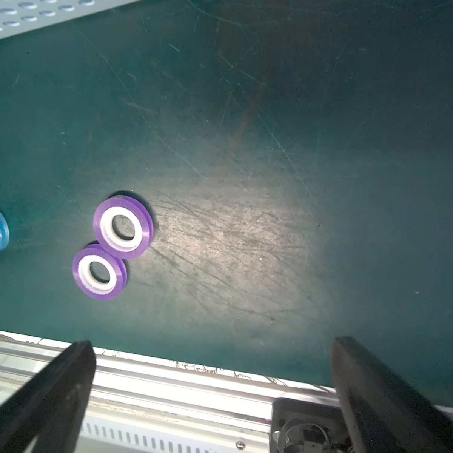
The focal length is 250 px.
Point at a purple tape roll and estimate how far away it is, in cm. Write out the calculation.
Position in the image: (121, 205)
Edge pixels: (100, 204), (146, 249)
Size in the image = √((146 - 100)² + (249 - 204)²) = 64 px
Real size ≈ 5.4 cm
Distance from the camera = focal length · real size / size in the image = 250 · 5.4 / 64 = 21.1 cm
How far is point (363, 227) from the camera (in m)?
0.190
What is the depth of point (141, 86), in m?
0.192
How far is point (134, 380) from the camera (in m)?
0.284
